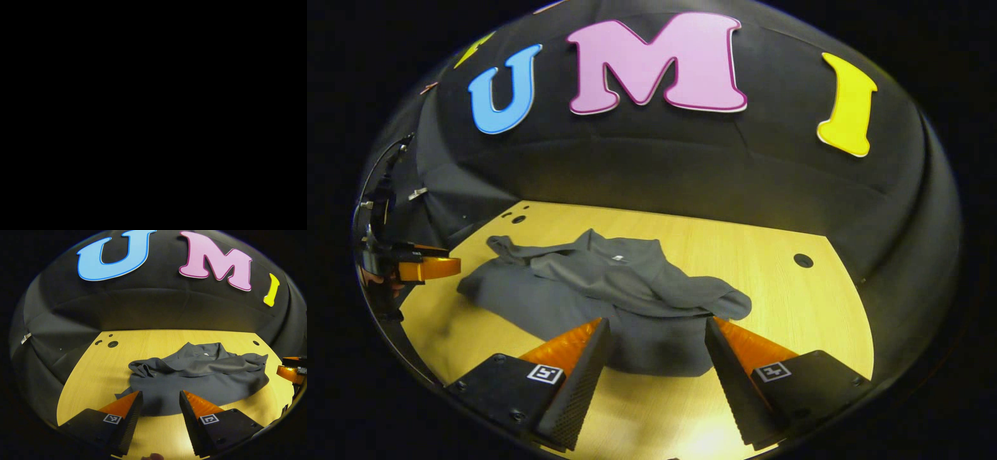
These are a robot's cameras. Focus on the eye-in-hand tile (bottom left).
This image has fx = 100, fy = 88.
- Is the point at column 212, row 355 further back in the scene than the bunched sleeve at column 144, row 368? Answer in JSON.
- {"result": true}
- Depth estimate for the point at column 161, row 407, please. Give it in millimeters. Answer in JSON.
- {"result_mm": 215}
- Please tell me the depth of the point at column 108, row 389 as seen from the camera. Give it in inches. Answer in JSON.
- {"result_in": 11.0}
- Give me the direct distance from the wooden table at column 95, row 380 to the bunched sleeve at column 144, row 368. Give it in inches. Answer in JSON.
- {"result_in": 7.8}
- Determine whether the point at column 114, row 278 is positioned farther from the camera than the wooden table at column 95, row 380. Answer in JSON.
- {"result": false}
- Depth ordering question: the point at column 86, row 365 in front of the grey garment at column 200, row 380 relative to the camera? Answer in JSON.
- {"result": false}
